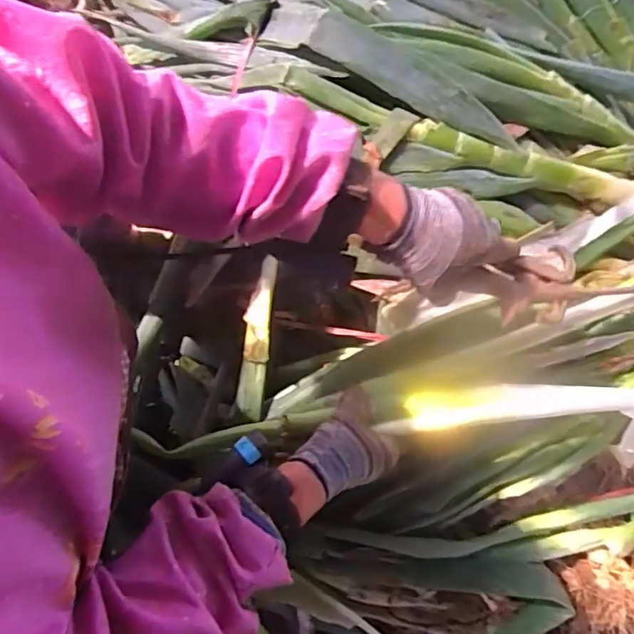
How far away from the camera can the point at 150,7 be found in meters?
0.73

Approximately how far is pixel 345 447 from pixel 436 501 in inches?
8.98

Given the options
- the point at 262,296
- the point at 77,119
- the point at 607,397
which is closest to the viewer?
the point at 77,119

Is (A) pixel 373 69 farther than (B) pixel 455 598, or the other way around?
(B) pixel 455 598

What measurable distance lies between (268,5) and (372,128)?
193 mm

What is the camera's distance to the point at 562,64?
2.008ft

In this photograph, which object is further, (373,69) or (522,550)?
(522,550)

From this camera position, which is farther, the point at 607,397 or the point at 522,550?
the point at 522,550

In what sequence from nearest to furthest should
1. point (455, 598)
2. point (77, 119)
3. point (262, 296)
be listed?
1. point (77, 119)
2. point (262, 296)
3. point (455, 598)

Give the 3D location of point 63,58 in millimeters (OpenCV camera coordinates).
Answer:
(-142, -145, 306)

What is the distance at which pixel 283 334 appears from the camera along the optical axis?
75.4 centimetres

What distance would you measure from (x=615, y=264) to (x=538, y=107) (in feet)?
0.64

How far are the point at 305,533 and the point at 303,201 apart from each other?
1.677 ft

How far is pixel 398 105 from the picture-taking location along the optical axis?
58.5 centimetres

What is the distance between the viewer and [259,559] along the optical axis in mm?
415

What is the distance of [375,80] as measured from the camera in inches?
22.85

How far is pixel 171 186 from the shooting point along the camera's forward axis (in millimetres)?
380

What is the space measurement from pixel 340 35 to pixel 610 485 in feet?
2.04

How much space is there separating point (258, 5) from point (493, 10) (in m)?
0.27

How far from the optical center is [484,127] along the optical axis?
0.58m

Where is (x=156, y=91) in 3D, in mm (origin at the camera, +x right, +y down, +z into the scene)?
(-100, -141, 341)

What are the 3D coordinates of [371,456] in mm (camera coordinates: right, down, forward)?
(50, 128, 500)

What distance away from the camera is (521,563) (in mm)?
673
